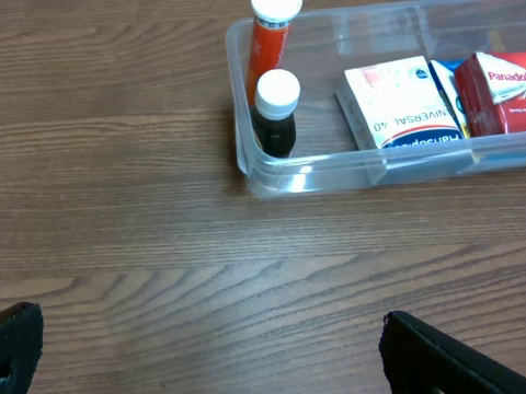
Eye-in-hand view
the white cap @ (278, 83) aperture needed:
2.9 cm.
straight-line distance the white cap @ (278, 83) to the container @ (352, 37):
12.0 cm.
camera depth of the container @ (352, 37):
31.0 cm.
